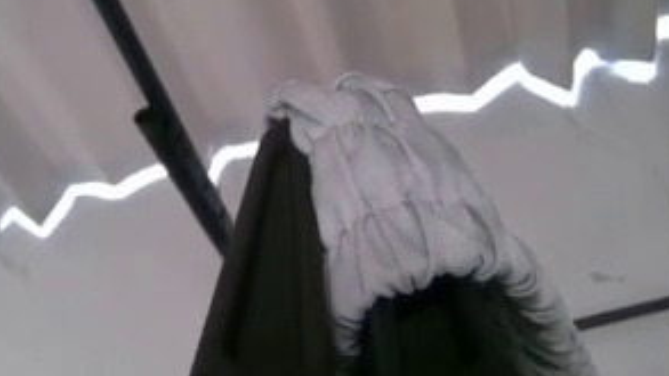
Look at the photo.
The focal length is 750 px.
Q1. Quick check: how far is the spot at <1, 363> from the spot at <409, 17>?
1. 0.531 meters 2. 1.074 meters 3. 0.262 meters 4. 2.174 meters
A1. 2

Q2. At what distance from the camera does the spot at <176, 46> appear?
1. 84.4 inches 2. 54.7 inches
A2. 2

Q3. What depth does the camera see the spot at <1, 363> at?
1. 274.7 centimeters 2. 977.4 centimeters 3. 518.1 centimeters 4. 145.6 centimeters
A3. 4

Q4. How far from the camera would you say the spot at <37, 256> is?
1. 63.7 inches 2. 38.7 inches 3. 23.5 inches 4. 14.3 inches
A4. 1

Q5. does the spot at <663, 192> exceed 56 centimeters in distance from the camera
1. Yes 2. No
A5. 1

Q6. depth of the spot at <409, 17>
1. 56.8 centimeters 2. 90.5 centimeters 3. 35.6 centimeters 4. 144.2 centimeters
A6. 4

